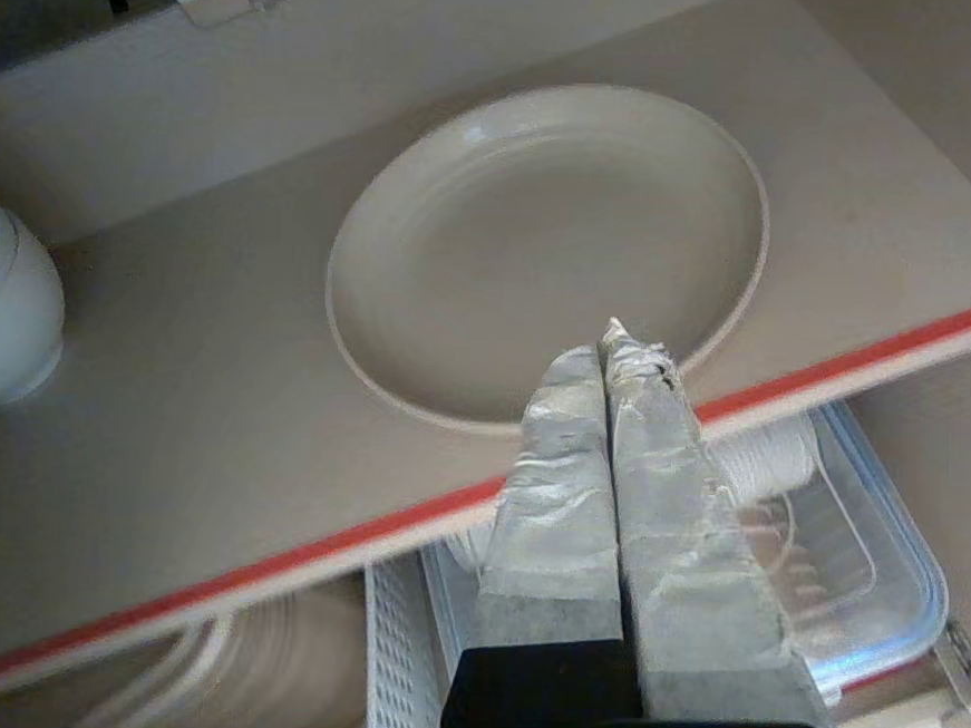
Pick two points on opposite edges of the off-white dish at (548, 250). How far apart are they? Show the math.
True size ~ 20.3 cm
Edges: (332, 329), (758, 174)
Apparent size = sqrt((758 - 332)**2 + (329 - 174)**2) = 453 px
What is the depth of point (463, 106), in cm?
42.8
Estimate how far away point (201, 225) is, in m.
0.421
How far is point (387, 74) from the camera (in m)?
0.411
